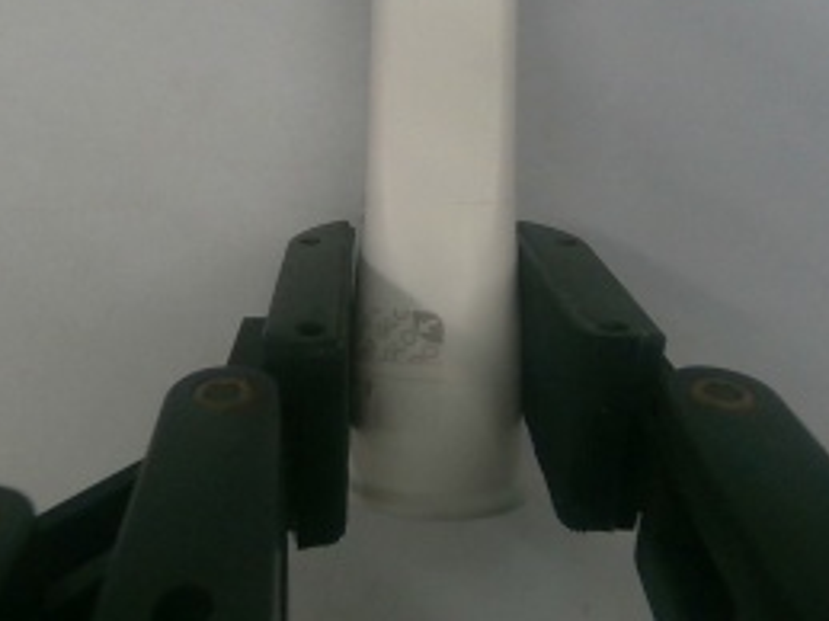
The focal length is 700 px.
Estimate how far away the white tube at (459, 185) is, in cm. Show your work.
Physical size ≈ 1.6 cm
Edges: (369, 185), (510, 185)
Size in pixels = 510 − 369 = 141 px
Distance from the camera = focal length × physical size / size in pixels = 700 × 1.6 / 141 = 7.9 cm
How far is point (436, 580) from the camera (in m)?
0.113
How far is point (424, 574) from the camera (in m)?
0.113
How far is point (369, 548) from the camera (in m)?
0.113
